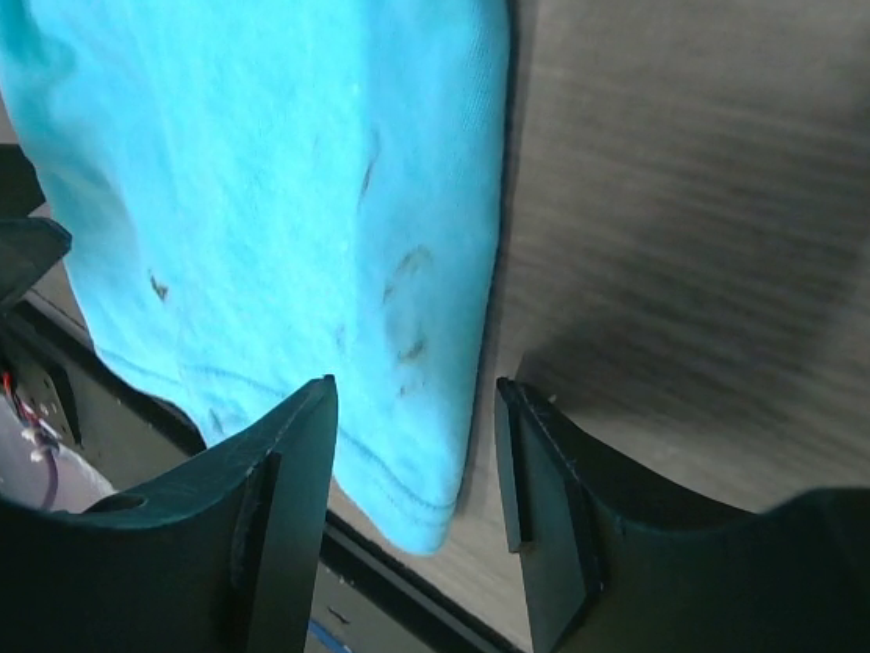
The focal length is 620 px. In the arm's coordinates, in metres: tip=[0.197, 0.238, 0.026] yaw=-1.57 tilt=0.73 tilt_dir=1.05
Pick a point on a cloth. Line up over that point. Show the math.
Cloth: at (260, 127)
Spot straight below the gripper: (449, 367)
Offset right in the image ~ -0.062 m
Offset up in the image ~ 0.051 m
Image right, in the arm's axes = (cos(yaw), sin(yaw)) = (cos(-1.57), sin(-1.57)) = (0.001, -1.000)
Image up, in the arm's axes = (-sin(yaw), cos(yaw)) = (1.000, 0.001)
Move = offset right * image right + offset up * image up = -0.062 * (0.001, -1.000) + 0.051 * (1.000, 0.001) = (0.051, 0.062) m
Target = tip + move = (0.197, 0.238) + (0.051, 0.062) = (0.248, 0.300) m
Length of the move = sqrt(0.051**2 + 0.062**2) = 0.080 m
Lined up already (within 0.02 m)? 0.080 >= 0.02, so no
